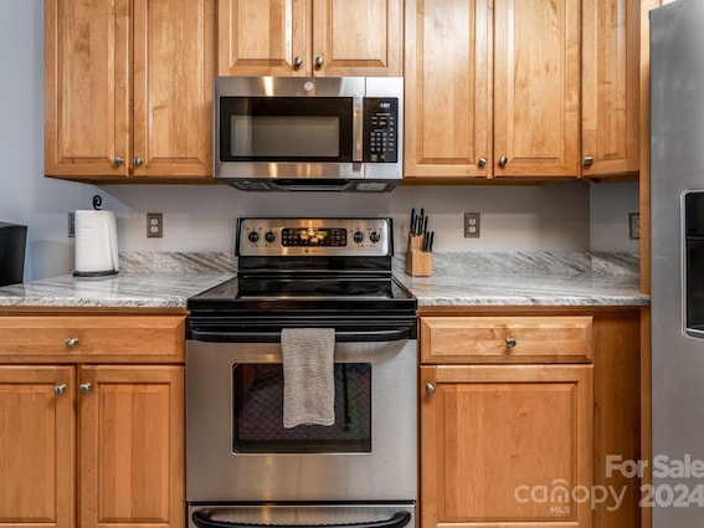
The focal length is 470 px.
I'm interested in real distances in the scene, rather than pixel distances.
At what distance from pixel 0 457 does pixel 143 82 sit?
1361 millimetres

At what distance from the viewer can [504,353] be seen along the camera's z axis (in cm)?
149

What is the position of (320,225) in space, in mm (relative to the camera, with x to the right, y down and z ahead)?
(-135, -166, 2036)

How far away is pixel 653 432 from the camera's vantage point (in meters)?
1.46

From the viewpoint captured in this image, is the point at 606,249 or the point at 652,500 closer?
the point at 652,500

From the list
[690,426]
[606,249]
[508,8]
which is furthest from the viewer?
[606,249]

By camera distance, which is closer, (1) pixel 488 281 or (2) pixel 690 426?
(2) pixel 690 426

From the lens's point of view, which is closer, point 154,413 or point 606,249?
point 154,413

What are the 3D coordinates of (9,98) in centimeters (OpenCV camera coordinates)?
(-153, -74, 207)

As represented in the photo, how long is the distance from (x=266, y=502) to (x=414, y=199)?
4.49ft

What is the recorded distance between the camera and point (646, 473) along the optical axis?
1.50m

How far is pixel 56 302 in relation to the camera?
4.69ft

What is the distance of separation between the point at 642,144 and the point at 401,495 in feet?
4.32

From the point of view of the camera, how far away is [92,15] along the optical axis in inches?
68.6

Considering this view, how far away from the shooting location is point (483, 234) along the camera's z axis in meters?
2.20

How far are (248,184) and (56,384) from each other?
981 mm

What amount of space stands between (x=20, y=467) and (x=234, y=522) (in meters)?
0.69

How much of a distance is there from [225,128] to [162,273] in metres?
0.78

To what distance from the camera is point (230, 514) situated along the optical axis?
1.46m

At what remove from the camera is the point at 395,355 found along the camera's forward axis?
1467 millimetres

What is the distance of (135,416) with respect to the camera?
57.1 inches

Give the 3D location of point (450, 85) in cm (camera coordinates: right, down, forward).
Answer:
(37, -68, 181)

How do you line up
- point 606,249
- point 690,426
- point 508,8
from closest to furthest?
point 690,426 → point 508,8 → point 606,249
